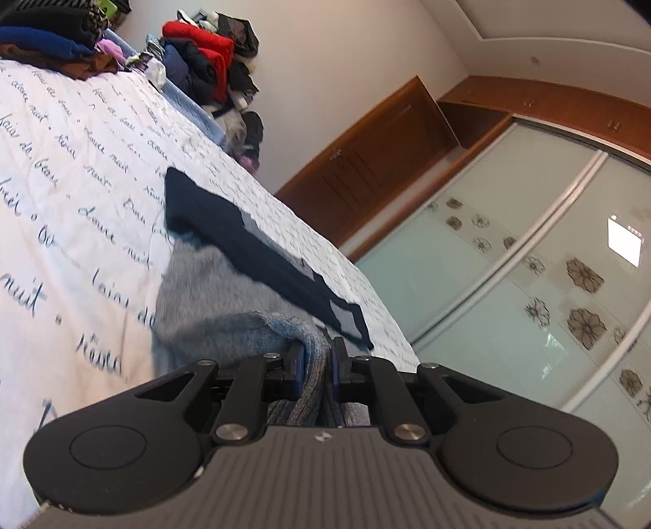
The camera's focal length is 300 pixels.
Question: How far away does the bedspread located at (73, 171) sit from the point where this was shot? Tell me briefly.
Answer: Roughly 0.20 m.

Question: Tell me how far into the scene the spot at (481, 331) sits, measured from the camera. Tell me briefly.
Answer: 1.15 m or so.

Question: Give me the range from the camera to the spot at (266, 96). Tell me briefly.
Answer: Maybe 2.23 m.

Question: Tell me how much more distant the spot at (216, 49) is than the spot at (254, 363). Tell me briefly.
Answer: 1.32 m more distance.

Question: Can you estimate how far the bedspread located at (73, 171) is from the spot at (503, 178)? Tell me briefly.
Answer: approx 1.92 m

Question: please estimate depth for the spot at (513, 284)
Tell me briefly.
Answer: Maybe 1.14 m.

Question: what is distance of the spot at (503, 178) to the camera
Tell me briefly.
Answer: The depth is 1.51 m.

